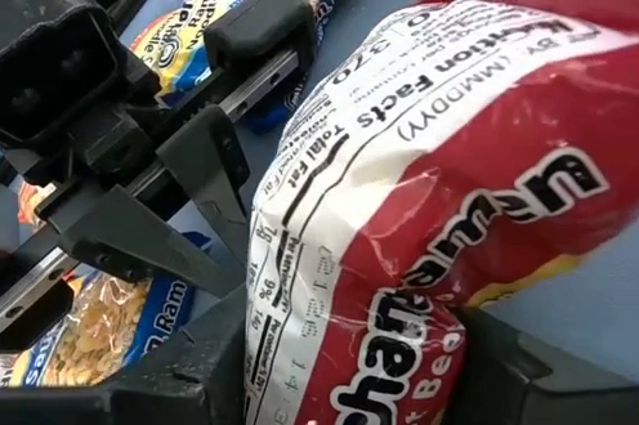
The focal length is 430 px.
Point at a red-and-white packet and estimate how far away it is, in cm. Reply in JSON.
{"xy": [509, 121], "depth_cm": 6.0}
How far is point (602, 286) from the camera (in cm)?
11.9
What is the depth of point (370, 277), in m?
0.07
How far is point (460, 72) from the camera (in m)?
0.07
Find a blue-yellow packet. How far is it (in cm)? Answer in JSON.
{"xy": [125, 316], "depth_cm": 19.5}
